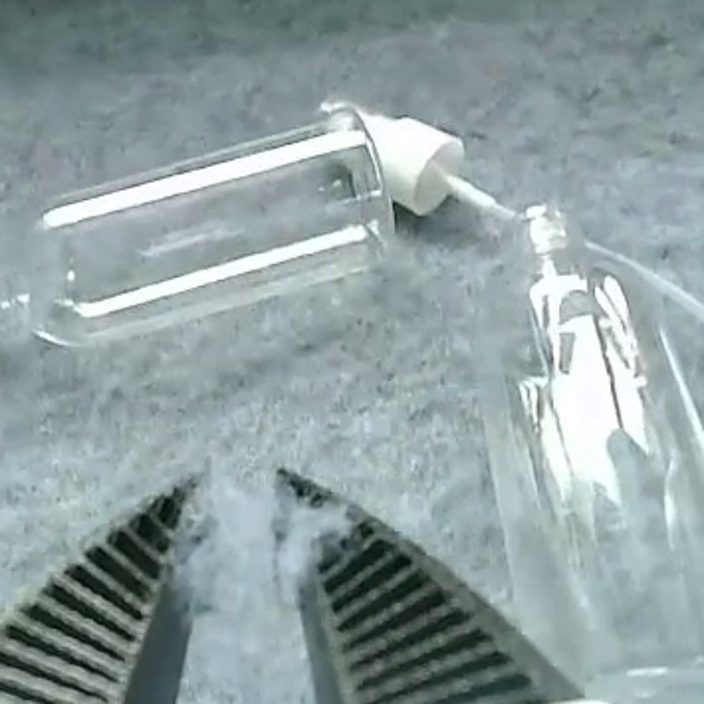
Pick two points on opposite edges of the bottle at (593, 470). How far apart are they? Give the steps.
Real size ≈ 5.0 cm
Edge pixels: (498, 505), (703, 432)
Size in the image = √((703 - 498)² + (505 - 432)²) = 218 px
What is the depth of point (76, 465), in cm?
21.9
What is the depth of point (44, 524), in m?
0.21
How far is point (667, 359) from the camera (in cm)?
21.4
